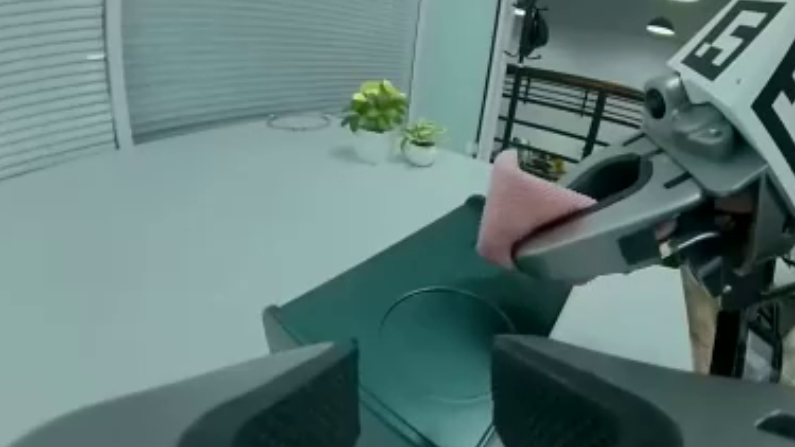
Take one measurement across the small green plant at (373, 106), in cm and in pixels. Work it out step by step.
Physical size ≈ 10.7 cm
Endpoints: (348, 106), (405, 106)
Size in the image = 405 - 348 = 57 px
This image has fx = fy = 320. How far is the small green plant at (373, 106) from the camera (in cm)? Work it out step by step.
Depth = focal length · physical size / size in the image = 320 · 10.7 / 57 = 60.1 cm
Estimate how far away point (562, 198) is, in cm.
15.9
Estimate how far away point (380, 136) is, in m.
0.58
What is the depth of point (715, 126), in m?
0.12
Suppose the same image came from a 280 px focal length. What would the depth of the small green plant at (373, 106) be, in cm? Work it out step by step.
Depth = focal length · physical size / size in the image = 280 · 10.7 / 57 = 52.6 cm
